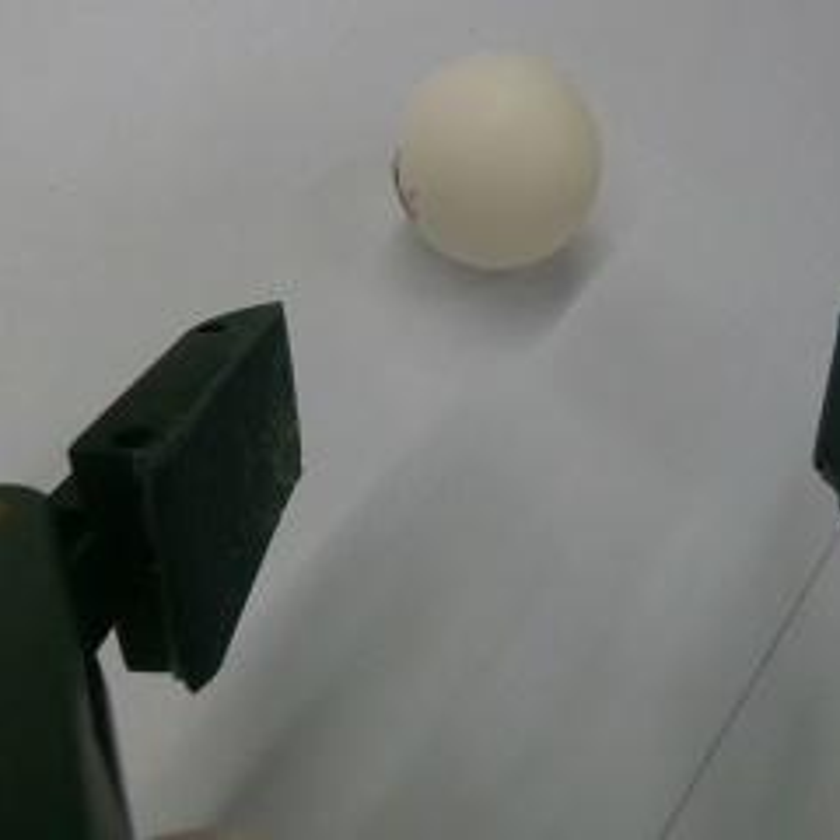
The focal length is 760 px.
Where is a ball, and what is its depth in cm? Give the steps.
Location: (498, 159)
Opposite edges: (497, 50), (497, 267)
Span in pixels = 267 - 50 = 217 px
Physical span: about 3.8 cm
Depth = focal length * physical span / span in pixels = 760 * 3.8 / 217 = 13.3 cm
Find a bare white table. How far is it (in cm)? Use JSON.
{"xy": [33, 211], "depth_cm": 15.4}
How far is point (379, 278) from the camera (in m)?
0.156
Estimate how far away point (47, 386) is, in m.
0.138
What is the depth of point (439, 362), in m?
0.149
